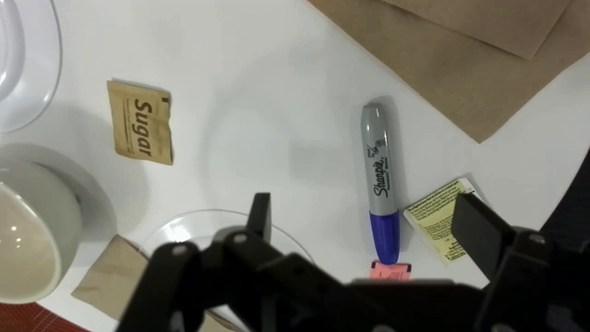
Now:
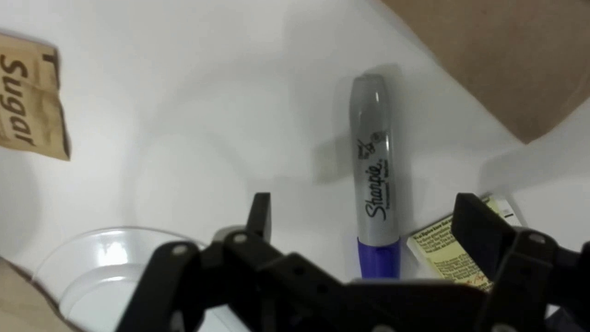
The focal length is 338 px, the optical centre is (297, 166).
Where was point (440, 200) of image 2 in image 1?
[425, 182]
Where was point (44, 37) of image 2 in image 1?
[163, 87]
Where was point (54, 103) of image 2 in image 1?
[166, 128]
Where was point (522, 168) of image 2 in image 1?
[477, 159]
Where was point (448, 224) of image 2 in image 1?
[431, 200]
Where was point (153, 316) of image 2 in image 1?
on the gripper
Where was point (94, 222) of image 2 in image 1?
[186, 207]
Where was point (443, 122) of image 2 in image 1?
[423, 131]
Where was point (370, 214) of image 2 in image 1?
[377, 193]
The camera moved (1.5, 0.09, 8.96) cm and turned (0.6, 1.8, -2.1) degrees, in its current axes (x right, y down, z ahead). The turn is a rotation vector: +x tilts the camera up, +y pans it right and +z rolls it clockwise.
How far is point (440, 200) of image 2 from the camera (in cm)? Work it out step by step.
Same point in image 1: (425, 182)
Lens distortion: small
Without the rotation = (425, 182) rotated by (-0.6, -1.8, 2.1) degrees = (412, 190)
Disparity in x = 412 − 440 = -28 px
Pixels from centre = 412 − 297 = 115 px
Depth = (focal length × move right − pixels from centre × move ahead) ÷ disparity = (338 × 1.5 − 115 × 8.96) ÷ (-28) = (507 − 1030.4) ÷ (-28) = -523.4 ÷ (-28) = 18.7 cm
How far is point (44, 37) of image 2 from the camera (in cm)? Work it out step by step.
Same point in image 1: (163, 87)
Lens distortion: small
Without the rotation = (163, 87) rotated by (-0.6, -1.8, 2.1) degrees = (154, 85)
Disparity in x = 154 − 44 = 110 px
Pixels from centre = 154 − 297 = -143 px
Depth = (focal length × move right − pixels from centre × move ahead) ÷ disparity = (338 × 1.5 − (-143) × 8.96) ÷ 110 = (507 − (-1281.28)) ÷ 110 = 1788.28 ÷ 110 = 16.3 cm
